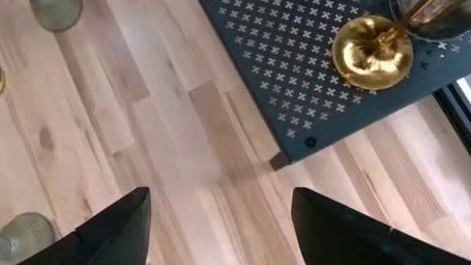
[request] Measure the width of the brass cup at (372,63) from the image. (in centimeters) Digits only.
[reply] 6.5
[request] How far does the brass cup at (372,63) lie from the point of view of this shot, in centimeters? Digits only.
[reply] 28.1
